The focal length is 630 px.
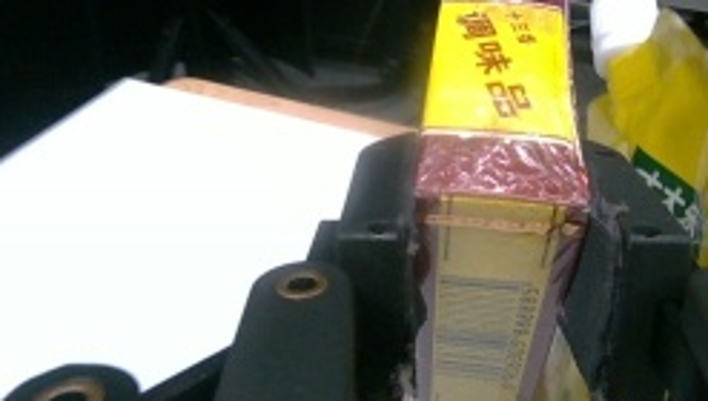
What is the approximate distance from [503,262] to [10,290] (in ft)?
1.190

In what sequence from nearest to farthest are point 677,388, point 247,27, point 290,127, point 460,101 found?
1. point 677,388
2. point 460,101
3. point 290,127
4. point 247,27

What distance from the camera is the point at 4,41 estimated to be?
1.156 m

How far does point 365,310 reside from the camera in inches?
3.12

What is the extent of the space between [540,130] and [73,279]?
1.149ft

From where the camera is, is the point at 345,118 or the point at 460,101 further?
the point at 345,118

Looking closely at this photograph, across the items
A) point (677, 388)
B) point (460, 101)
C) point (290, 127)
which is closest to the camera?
point (677, 388)

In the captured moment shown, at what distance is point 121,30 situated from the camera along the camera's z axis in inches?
55.50

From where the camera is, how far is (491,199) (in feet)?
0.260

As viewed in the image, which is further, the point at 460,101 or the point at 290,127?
the point at 290,127

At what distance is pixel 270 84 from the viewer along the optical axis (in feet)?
5.143

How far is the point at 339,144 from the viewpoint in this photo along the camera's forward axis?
462 mm

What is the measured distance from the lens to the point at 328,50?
163.7 cm

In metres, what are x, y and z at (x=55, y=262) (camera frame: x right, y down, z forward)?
(-0.173, 0.035, 0.391)

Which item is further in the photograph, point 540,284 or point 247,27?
point 247,27

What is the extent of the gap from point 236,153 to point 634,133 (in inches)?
13.73

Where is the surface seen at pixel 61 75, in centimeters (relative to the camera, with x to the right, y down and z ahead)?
(-57.3, -25.0, 128.8)

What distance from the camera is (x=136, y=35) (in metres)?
1.453

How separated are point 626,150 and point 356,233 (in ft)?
0.341

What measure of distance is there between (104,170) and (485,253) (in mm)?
418

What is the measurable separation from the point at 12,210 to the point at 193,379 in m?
0.412

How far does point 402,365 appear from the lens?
0.083m

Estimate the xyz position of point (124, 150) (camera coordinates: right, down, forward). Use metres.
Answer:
(-0.165, -0.038, 0.475)
